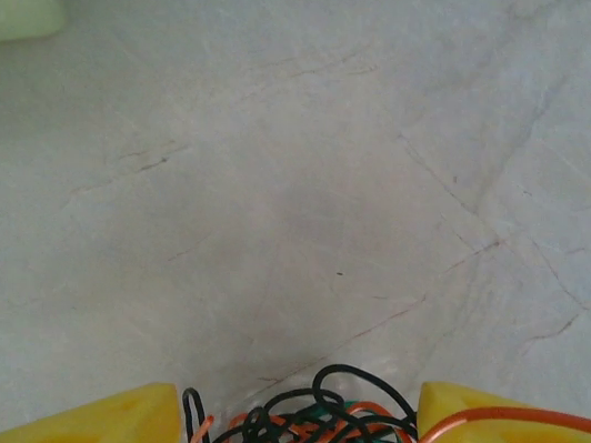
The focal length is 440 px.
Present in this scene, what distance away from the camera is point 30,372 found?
0.395 feet

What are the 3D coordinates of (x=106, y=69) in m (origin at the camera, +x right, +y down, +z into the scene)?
(-0.052, -0.041, 0.120)

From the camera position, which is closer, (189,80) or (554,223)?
(189,80)

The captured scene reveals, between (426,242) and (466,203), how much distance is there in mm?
21

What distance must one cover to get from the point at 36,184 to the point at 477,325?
15.6cm

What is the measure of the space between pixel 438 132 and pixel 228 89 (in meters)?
0.073

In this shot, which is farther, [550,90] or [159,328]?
[550,90]

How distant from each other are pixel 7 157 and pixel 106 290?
0.044m

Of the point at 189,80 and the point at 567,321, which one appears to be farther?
the point at 567,321

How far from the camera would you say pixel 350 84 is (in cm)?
14.1

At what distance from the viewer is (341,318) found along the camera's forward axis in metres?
0.148

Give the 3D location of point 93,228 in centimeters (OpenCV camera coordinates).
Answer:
(-5.7, 0.2, 12.2)

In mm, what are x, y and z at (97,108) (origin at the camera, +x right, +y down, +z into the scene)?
(-54, -31, 120)

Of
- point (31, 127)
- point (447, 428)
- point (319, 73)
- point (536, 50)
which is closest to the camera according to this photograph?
point (447, 428)

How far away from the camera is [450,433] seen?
0.245 feet

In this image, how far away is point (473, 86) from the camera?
155mm

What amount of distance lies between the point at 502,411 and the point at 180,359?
94 millimetres

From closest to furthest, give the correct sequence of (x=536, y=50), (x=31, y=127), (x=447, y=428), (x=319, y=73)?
(x=447, y=428), (x=31, y=127), (x=319, y=73), (x=536, y=50)

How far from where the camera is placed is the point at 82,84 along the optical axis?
119 mm

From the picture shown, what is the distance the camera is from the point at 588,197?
177 mm

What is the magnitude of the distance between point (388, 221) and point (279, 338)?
0.177 ft

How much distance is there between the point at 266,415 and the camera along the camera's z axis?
0.455ft

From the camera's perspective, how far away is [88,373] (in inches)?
4.93
